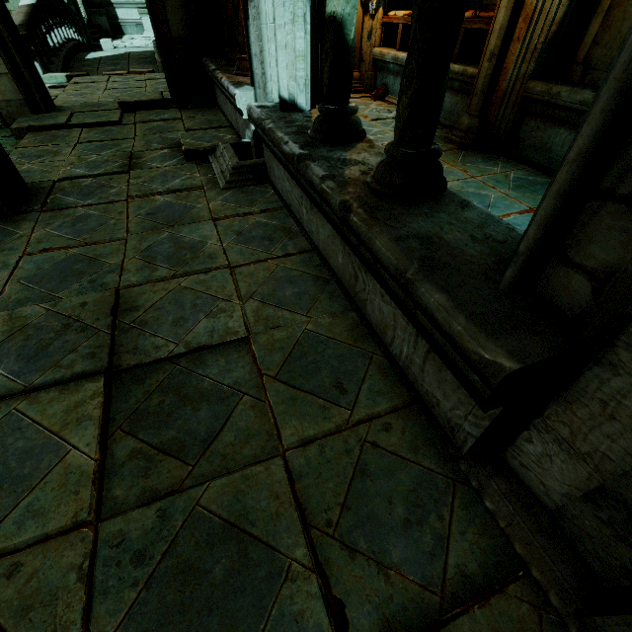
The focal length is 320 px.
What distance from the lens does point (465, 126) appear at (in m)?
4.52

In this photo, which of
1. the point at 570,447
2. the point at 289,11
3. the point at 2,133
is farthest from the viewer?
the point at 2,133

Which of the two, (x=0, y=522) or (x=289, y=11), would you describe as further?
(x=289, y=11)

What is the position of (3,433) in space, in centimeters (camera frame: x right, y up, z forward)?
(-154, -58, 155)

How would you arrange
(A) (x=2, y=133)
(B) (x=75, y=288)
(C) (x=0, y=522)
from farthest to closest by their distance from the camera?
(A) (x=2, y=133) → (B) (x=75, y=288) → (C) (x=0, y=522)

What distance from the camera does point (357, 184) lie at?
181cm

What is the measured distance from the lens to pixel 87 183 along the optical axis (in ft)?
12.1

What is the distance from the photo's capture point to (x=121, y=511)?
1353mm

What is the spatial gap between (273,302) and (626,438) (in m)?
1.86

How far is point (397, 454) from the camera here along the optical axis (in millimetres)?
1508

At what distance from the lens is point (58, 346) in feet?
6.31

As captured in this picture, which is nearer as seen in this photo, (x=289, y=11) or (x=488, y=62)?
(x=289, y=11)

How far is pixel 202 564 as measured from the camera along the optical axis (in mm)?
1188

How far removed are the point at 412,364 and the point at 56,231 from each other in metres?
3.36

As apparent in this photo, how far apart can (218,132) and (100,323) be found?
372cm

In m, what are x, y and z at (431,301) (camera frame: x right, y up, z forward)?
(0.41, 0.05, 1.14)

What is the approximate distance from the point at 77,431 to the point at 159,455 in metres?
0.44

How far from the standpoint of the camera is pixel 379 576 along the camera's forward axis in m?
1.19

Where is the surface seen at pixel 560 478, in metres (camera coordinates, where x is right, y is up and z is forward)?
(0.86, -0.57, 1.11)

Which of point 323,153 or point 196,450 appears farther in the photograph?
point 323,153

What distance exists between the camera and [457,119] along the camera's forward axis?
5312mm

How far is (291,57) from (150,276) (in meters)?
2.21

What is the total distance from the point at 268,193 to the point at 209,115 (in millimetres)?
3749
